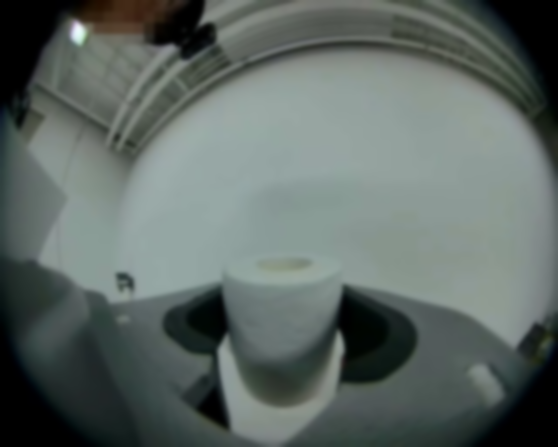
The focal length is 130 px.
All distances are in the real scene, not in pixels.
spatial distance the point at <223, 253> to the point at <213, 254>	0.04 m
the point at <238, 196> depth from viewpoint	0.36 m
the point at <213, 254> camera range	0.35 m
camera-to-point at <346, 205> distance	0.27 m
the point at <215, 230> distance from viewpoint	0.36 m
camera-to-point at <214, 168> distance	0.43 m
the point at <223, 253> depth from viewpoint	0.34 m
